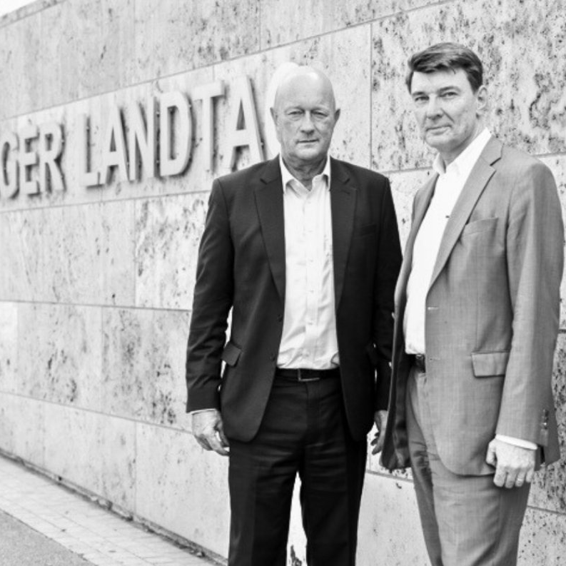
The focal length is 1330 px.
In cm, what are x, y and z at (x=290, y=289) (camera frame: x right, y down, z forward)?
(2, 2, 434)

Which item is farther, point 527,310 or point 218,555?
point 218,555

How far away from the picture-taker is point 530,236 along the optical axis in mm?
3468

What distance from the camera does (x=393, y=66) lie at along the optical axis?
532 cm

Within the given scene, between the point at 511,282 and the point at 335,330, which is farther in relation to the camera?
the point at 335,330

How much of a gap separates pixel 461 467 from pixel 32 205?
5.71 m

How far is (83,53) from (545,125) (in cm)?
425

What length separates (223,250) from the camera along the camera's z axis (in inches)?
172

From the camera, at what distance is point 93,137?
7.99 meters

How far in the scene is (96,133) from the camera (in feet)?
26.1

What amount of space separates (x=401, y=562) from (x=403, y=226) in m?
1.33

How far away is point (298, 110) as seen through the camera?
4238 mm

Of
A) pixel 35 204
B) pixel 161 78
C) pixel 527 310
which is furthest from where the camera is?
pixel 35 204

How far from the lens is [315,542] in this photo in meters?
4.45

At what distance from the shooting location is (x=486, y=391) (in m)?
3.57

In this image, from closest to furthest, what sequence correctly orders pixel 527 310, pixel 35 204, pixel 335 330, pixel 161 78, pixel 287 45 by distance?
pixel 527 310, pixel 335 330, pixel 287 45, pixel 161 78, pixel 35 204

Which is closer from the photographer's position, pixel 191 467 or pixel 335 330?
pixel 335 330

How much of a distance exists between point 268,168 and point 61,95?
425 cm

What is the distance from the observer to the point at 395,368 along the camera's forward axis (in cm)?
387

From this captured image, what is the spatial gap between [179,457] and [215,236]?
283cm

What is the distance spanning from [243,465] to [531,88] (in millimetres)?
1616

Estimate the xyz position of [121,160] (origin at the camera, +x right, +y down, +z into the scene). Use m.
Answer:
(-0.92, -0.69, 7.56)

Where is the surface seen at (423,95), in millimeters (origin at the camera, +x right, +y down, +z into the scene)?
(396, -526, 3743)
